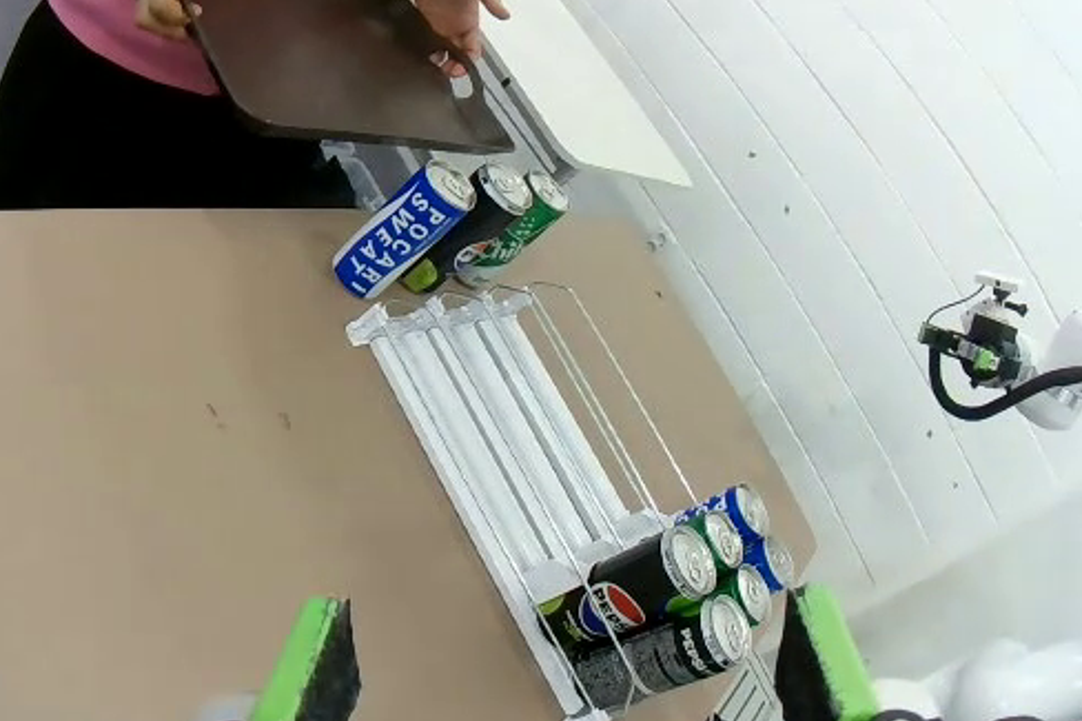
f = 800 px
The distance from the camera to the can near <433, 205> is 622 mm.
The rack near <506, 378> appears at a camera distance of 755 mm.
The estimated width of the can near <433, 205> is 48 mm.
